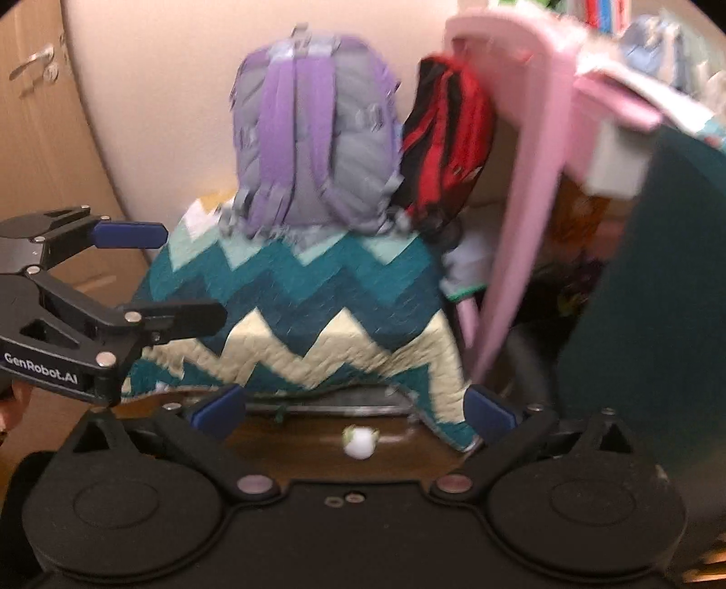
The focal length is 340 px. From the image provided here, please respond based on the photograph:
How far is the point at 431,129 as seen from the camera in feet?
1.744

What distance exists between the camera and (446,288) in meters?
0.650

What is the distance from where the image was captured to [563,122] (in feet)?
0.795

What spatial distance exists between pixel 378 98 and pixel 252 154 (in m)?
0.268

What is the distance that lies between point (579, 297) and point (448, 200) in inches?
12.91

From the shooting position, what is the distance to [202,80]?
60.3cm

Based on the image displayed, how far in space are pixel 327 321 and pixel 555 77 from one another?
42.9 centimetres

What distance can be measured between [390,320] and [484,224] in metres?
0.454

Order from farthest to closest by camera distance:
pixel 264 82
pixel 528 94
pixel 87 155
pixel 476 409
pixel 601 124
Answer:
1. pixel 87 155
2. pixel 264 82
3. pixel 528 94
4. pixel 601 124
5. pixel 476 409

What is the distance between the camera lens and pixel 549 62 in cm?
20.6

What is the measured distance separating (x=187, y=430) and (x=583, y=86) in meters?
0.368

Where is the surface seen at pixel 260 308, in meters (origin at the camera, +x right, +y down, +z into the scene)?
(-0.155, 0.000, 0.528)

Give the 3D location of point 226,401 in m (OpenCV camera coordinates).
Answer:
(-0.045, 0.032, 0.107)

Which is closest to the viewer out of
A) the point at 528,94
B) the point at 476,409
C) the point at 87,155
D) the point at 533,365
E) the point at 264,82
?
the point at 476,409

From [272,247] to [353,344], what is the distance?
27.2 centimetres

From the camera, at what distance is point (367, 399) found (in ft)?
2.268

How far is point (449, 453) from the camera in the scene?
0.691m

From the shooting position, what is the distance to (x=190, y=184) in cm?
81.1

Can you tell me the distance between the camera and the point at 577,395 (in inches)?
10.48

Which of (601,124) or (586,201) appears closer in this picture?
(601,124)

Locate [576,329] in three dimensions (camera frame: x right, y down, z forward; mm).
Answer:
(218, 21, 284)

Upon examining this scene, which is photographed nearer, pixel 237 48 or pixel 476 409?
pixel 476 409

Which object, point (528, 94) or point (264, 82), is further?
point (264, 82)
